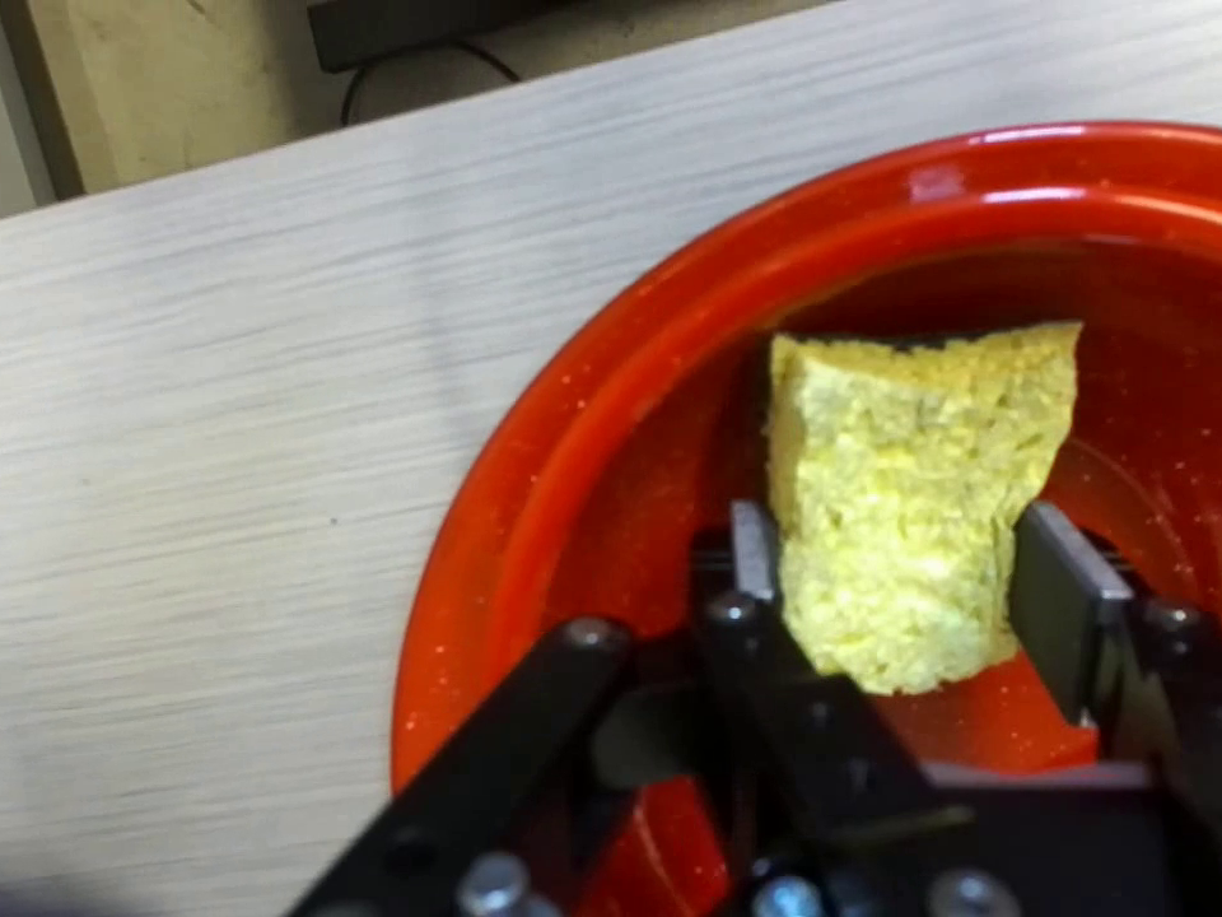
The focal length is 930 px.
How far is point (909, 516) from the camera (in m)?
0.155
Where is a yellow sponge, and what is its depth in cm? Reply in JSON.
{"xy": [920, 431], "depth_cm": 15.1}
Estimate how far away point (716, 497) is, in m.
0.187
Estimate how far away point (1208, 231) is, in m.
0.143
